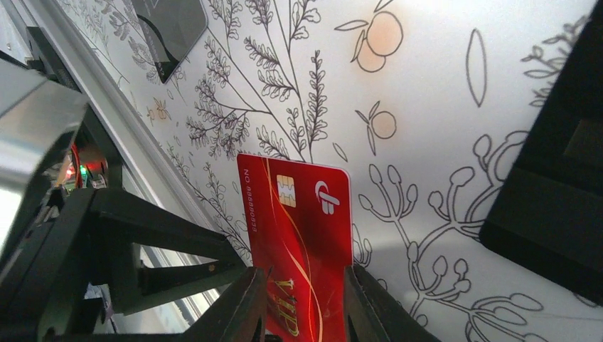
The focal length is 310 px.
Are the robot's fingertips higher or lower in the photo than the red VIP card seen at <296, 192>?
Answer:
Lower.
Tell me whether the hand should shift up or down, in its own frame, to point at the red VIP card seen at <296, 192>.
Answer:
up
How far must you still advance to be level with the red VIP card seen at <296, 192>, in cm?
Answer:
1.9
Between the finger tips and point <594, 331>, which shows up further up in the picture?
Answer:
The finger tips.
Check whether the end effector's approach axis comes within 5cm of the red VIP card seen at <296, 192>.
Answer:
Yep.
